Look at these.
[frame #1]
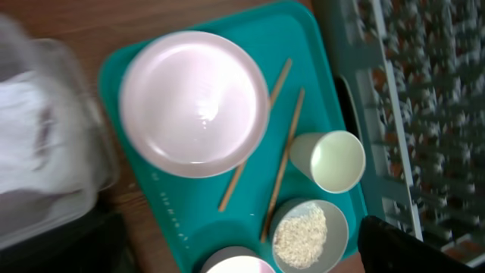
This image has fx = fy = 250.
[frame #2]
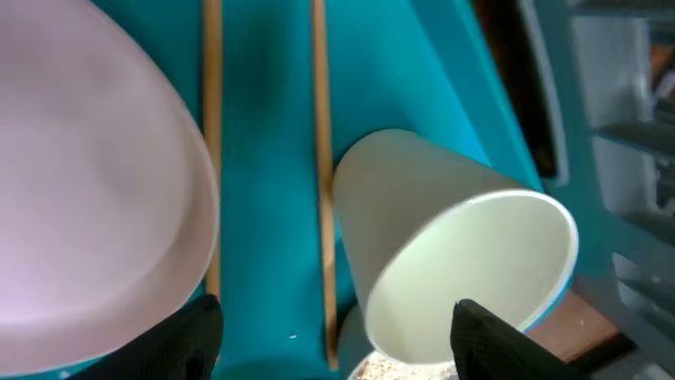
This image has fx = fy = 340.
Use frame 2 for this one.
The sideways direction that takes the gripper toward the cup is right.
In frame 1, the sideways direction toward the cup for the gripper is right.
